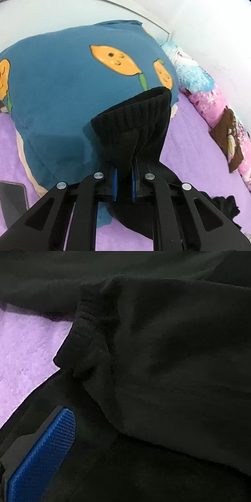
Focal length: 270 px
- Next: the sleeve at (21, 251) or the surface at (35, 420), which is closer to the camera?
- It looks like the surface at (35, 420) is nearer.
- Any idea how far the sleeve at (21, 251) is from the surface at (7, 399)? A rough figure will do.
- It comes to 0.26 metres.
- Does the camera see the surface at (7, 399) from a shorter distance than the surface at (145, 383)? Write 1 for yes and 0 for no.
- 0
